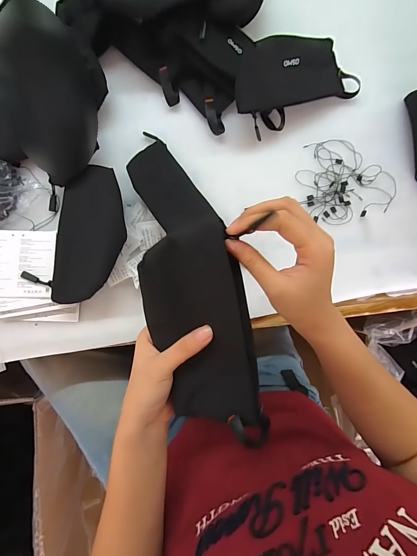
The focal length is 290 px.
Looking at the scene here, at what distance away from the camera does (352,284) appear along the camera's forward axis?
0.451 m

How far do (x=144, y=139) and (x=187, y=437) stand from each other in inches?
16.87

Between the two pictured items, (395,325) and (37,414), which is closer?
(37,414)

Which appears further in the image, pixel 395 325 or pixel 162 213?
pixel 395 325

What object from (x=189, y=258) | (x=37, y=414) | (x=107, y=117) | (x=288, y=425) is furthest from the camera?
(x=37, y=414)

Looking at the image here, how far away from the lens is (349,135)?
1.548ft

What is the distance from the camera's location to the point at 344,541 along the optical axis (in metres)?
0.203

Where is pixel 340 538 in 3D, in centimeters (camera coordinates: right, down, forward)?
(9.4, 18.5, 20.6)

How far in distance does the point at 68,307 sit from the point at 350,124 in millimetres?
526

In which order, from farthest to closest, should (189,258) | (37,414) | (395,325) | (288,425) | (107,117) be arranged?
(395,325) > (37,414) > (107,117) > (288,425) > (189,258)

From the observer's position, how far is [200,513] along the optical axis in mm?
278

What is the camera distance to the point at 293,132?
18.41 inches

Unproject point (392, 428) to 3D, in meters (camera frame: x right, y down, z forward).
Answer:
(0.190, 0.156, 0.301)

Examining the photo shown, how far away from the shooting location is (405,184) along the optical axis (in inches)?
18.11

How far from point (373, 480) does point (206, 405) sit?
15.0cm

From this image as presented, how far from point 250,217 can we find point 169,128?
1.026 feet

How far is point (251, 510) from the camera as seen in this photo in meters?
0.242

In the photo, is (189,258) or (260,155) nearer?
(189,258)

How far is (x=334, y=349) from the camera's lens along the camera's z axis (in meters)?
0.273

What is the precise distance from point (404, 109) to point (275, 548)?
61.4 centimetres

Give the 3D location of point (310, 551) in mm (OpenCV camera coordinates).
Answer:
(72, 195, 206)

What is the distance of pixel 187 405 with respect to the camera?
280 mm

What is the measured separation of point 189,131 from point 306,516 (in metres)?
0.491
